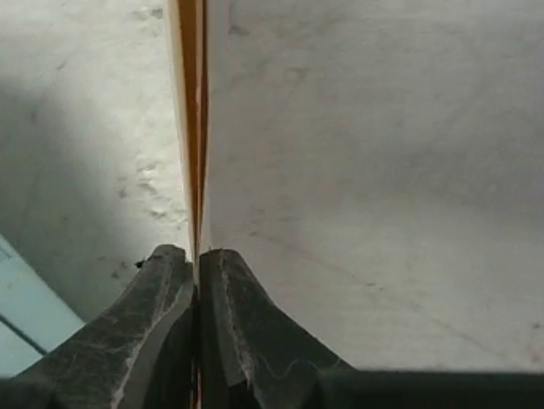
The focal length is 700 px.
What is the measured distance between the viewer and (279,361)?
0.280 feet

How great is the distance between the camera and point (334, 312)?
19.2 centimetres

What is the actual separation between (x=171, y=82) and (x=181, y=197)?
32 mm

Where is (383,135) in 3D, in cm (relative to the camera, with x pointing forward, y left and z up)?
(16.9, -2.6, 1.7)

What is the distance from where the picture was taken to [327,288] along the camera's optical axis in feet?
0.622

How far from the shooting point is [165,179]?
18.7 cm

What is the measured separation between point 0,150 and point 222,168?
68 mm

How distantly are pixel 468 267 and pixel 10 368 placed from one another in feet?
0.497

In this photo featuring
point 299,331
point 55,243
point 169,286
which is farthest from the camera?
point 55,243

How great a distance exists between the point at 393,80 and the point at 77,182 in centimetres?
9.2

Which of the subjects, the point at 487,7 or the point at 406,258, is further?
the point at 406,258

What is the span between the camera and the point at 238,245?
7.51 inches

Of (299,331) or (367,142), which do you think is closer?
(299,331)

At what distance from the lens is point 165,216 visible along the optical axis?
19.2cm

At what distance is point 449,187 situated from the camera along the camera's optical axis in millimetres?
171

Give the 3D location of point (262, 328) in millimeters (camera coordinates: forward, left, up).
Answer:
(97, 2, -17)

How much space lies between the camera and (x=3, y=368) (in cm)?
23.0

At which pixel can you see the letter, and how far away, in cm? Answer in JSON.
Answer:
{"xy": [184, 5], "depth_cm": 16.4}
